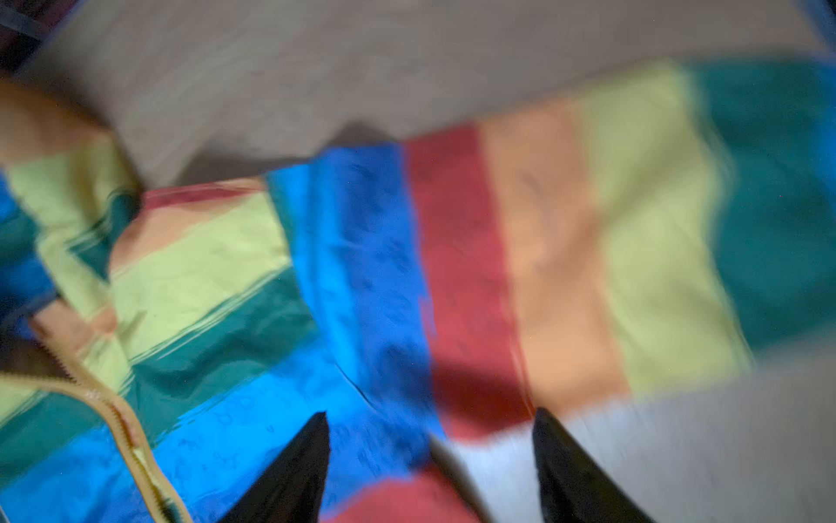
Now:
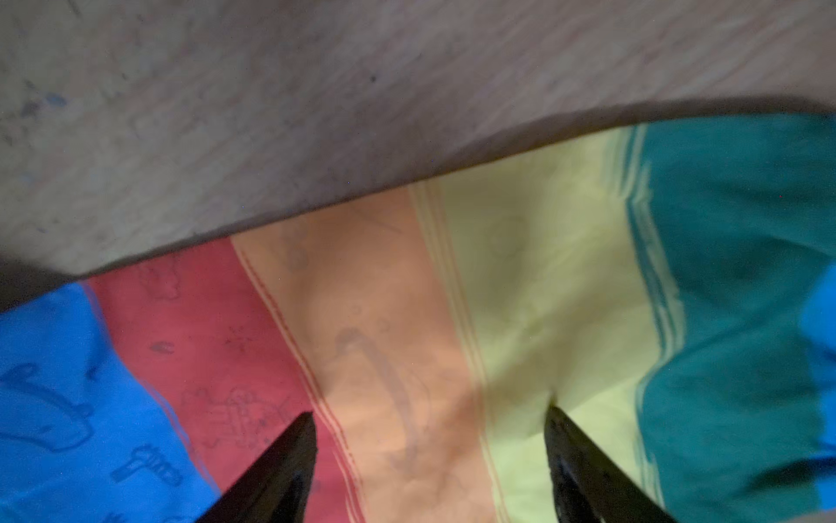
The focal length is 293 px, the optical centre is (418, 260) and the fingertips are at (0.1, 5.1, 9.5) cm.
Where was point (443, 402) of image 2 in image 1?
[575, 224]
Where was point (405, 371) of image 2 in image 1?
[554, 203]
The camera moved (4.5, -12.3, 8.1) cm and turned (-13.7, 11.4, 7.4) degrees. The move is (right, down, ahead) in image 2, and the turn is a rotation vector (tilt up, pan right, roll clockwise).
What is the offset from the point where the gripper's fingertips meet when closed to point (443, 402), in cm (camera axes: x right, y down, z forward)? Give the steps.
Match in image 1: (575, 224)
Lens distortion: small
Without the rotation = (575, 224) rotated by (13.7, -11.4, -7.4) degrees = (504, 139)
Disparity in y = 139 - 402 = -263 px
Pixels from centre = 139 - 260 = -121 px
Depth = (focal length · move down - pixels from centre · move ahead) / disparity = (293 · (-12.3) - (-121) · 8.1) / (-263) = (-3603.9 - (-980.1)) / (-263) = -2623.8 / (-263) = 10.0 cm
Right of the camera ≈ 0.8 cm
Down from the camera ≈ 4.5 cm
Offset = (right, down, depth) - fingertips = (0.8, 4.5, 10.0) - (0.1, 5.1, 9.5) = (0.7, -0.6, 0.5) cm
Between the fingers? maybe
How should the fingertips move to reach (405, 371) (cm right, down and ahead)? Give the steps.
Match in image 1: (554, 203)
Lens distortion: small
Without the rotation = (554, 203) rotated by (13.7, -11.4, -7.4) degrees = (483, 118)
Disparity in y = 118 - 371 = -253 px
Pixels from centre = 118 - 260 = -142 px
Depth = (focal length · move down - pixels from centre · move ahead) / disparity = (293 · (-12.3) - (-142) · 8.1) / (-253) = (-3603.9 - (-1150.2)) / (-253) = -2453.7 / (-253) = 9.7 cm
Right of the camera ≈ -0.4 cm
Down from the camera ≈ 3.4 cm
Offset = (right, down, depth) - fingertips = (-0.4, 3.4, 9.7) - (0.1, 5.1, 9.5) = (-0.5, -1.7, 0.2) cm
Between the fingers? maybe
